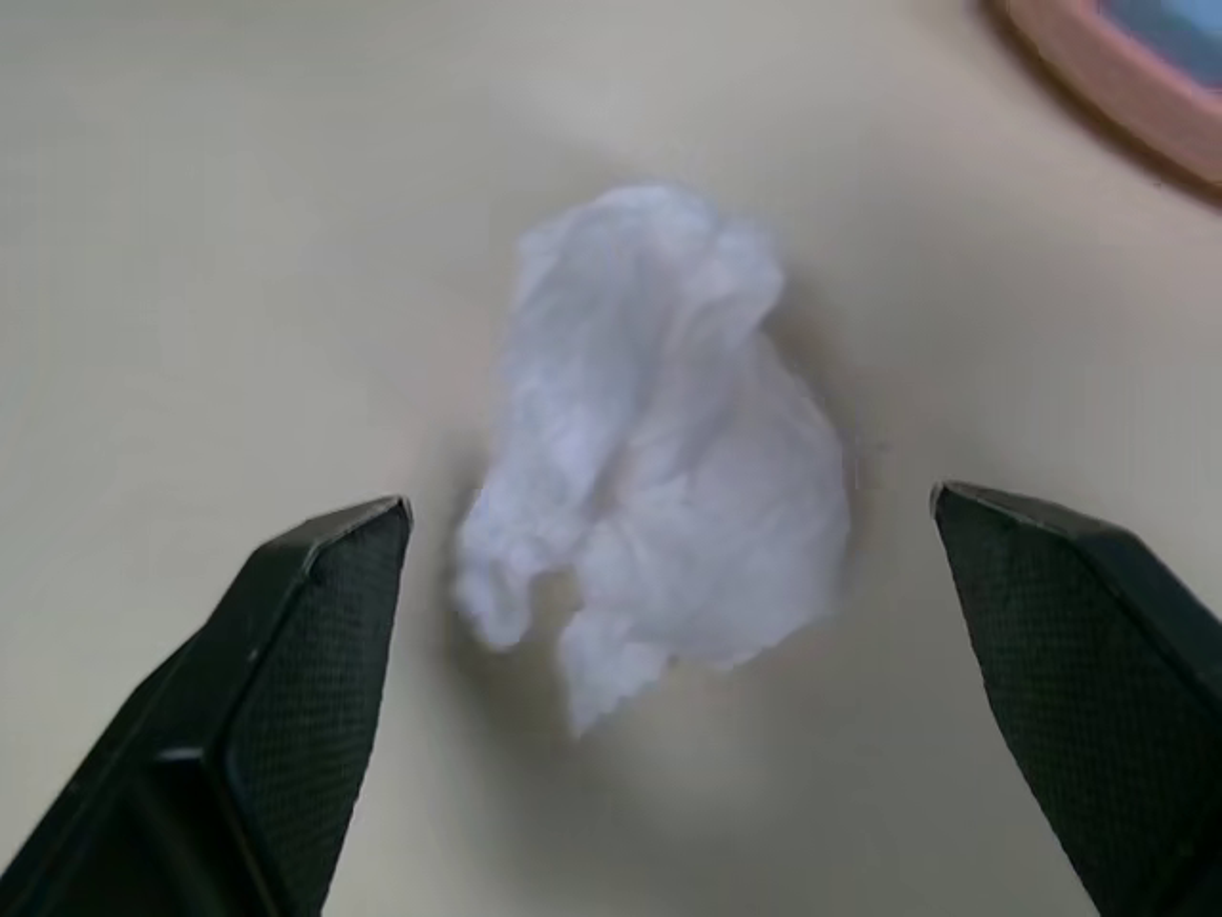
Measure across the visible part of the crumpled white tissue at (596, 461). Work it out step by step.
Physical size ≈ 5.5 cm
Edges: (469, 505), (807, 390)
Size in pixels = √((807 - 469)² + (505 - 390)²) = 357 px
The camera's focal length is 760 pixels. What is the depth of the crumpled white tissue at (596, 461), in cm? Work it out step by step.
Depth = focal length · physical size / size in pixels = 760 · 5.5 / 357 = 11.7 cm
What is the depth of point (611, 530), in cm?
10.6
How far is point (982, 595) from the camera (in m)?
0.09
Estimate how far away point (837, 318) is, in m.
0.13
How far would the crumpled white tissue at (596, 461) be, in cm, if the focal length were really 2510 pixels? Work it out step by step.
Depth = focal length · physical size / size in pixels = 2510 · 5.5 / 357 = 38.7 cm
